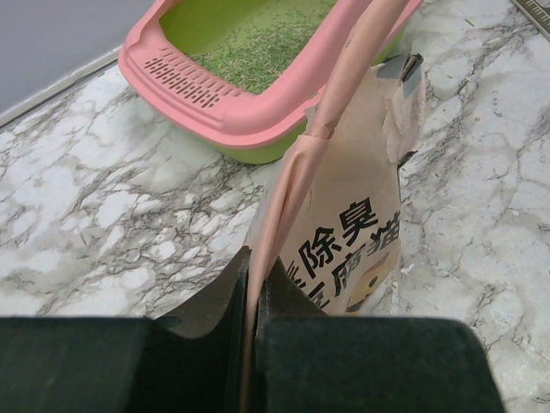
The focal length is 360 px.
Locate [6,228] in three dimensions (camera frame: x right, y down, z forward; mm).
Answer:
(-349, 29, 465)

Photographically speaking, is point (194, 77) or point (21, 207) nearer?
point (194, 77)

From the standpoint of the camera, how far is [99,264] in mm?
421

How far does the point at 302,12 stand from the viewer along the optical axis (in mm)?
567

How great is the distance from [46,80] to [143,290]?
417 mm

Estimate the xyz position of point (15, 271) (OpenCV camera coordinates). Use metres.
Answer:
(-0.314, 0.078, 0.433)

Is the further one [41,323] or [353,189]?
[353,189]

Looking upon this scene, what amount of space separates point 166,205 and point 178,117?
11.2 centimetres

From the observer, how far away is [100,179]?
1.574ft

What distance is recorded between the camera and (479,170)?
0.405 m

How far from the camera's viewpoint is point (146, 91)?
420 mm

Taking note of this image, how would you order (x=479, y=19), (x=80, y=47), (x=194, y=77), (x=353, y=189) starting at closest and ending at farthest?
(x=353, y=189)
(x=194, y=77)
(x=479, y=19)
(x=80, y=47)

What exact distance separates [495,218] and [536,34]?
0.954 ft

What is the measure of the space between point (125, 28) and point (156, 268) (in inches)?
16.90

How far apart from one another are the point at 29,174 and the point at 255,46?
0.372 m

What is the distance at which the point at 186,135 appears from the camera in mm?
493

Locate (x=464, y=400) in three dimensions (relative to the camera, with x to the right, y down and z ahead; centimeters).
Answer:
(1.5, 1.5, 2.9)

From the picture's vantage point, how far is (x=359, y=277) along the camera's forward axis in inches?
8.99

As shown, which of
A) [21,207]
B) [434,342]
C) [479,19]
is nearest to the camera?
[434,342]

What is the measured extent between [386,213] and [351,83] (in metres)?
0.114

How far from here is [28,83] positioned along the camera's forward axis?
0.573 m

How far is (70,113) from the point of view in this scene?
21.58 inches

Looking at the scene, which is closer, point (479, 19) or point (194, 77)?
point (194, 77)
